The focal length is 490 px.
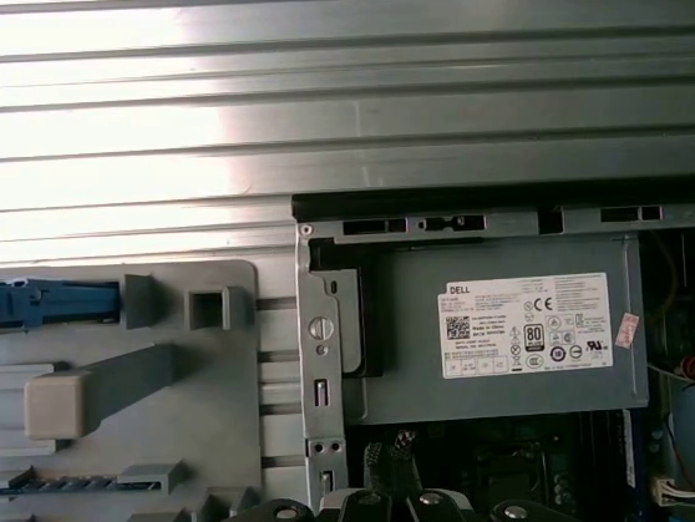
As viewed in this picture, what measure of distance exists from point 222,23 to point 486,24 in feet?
0.669

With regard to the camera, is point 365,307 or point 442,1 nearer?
point 365,307

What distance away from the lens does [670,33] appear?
38.1 cm

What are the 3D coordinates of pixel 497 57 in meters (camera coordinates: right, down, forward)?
(0.116, -0.157, 0.380)

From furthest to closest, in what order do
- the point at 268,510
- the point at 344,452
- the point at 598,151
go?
the point at 598,151, the point at 344,452, the point at 268,510

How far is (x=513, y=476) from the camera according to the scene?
34.4cm

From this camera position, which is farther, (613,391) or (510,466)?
(510,466)

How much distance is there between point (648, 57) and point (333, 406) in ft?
1.220

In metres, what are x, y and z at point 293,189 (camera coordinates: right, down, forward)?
(-0.041, -0.054, 0.376)

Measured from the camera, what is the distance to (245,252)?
14.75 inches

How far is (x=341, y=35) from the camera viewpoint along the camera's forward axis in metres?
0.382

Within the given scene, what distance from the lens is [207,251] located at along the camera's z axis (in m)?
0.375

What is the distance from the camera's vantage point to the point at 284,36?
0.382 m

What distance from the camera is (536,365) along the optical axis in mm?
215

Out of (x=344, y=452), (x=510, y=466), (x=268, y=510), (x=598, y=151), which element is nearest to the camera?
(x=268, y=510)

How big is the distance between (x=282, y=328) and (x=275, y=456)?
96 mm

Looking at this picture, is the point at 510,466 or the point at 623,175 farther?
the point at 623,175

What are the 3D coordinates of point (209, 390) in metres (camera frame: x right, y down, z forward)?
(-0.101, 0.096, 0.363)

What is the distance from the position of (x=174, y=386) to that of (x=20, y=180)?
0.197 m

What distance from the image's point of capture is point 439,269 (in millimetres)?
217

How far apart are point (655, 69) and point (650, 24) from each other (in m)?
0.036

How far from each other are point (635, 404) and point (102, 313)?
30.4cm

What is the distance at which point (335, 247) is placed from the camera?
0.682 ft
